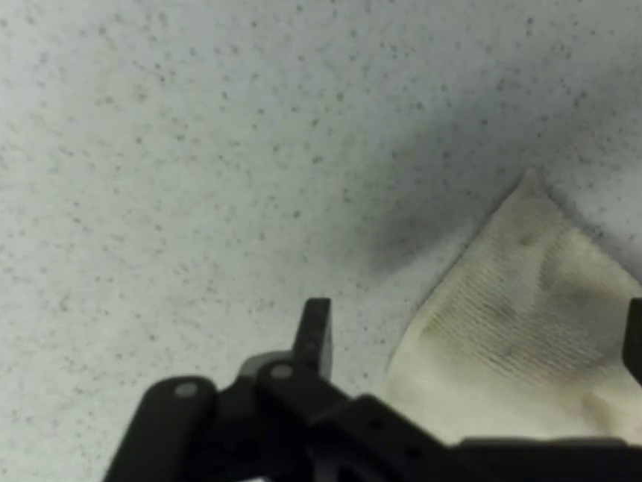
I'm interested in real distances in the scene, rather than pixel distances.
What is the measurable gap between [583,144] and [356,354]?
0.11 meters

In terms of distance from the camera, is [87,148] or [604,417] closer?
[87,148]

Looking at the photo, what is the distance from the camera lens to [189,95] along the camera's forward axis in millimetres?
159

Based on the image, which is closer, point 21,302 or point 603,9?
point 603,9

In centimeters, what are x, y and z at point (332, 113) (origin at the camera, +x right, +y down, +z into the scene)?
(0.4, -3.8, 16.6)

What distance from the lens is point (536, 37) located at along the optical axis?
0.528 feet

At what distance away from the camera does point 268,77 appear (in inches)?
6.26

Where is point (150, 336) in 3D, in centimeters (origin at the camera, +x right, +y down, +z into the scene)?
(-6.0, 3.4, 19.9)

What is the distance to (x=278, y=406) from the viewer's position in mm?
107

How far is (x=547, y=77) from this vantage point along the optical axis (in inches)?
6.58

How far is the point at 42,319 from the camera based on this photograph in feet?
0.62

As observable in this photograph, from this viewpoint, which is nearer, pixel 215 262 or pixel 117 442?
pixel 215 262

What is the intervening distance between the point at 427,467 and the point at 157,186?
0.12 metres

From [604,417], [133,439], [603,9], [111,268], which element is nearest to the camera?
[133,439]

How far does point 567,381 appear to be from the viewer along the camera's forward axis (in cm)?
21.1

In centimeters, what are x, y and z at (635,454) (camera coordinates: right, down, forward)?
(5.4, 3.6, 8.9)

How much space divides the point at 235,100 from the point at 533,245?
0.11 metres

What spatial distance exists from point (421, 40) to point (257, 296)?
0.330 feet

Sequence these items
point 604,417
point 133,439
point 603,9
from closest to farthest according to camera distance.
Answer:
point 133,439 → point 603,9 → point 604,417

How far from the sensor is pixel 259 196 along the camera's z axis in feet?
0.58

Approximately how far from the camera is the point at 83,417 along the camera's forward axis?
21.3cm

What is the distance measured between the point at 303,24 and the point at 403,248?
0.08 meters

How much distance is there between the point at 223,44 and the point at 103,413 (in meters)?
0.14
